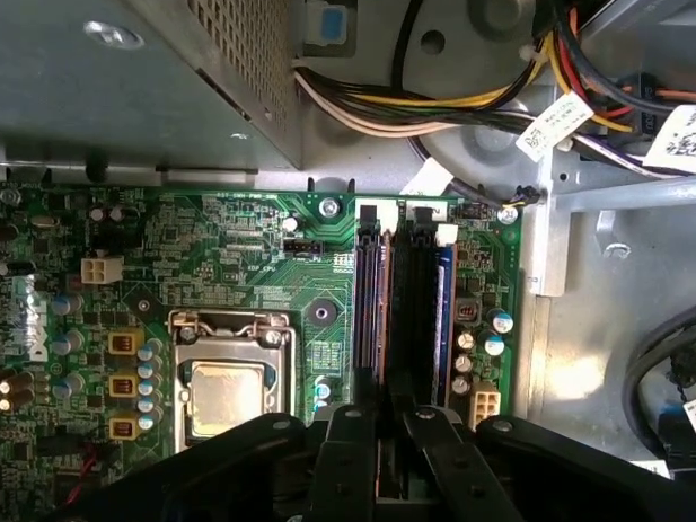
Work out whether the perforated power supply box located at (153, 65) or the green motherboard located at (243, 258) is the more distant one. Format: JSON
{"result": "green motherboard"}
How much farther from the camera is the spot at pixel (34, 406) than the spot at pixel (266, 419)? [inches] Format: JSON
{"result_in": 3.1}
